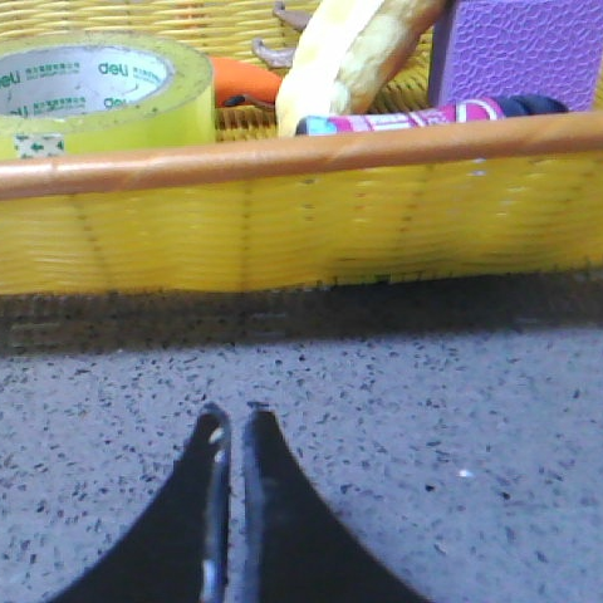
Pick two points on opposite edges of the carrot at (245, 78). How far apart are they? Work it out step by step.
Actual size ≈ 2.0 cm
Opposite edges: (245, 63), (245, 104)
Apparent size = 104 - 63 = 41 px
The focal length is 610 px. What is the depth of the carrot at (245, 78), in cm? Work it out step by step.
Depth = focal length × actual size / apparent size = 610 × 2.0 / 41 = 29.8 cm
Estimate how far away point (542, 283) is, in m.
0.211
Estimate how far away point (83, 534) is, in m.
0.146
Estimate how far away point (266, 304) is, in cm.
20.8
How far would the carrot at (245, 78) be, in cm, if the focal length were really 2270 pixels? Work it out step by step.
Depth = focal length × actual size / apparent size = 2270 × 2.0 / 41 = 110.7 cm
